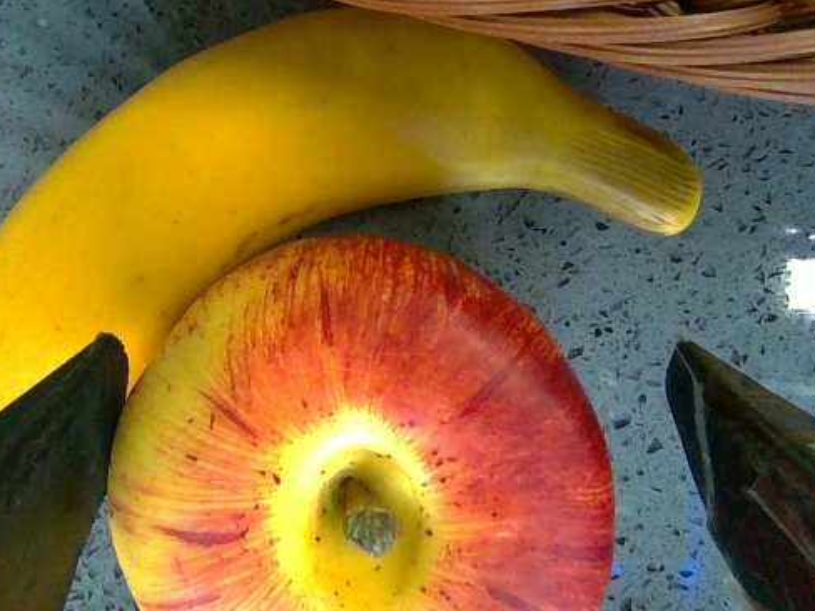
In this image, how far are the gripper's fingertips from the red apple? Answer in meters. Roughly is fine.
approx. 0.02m

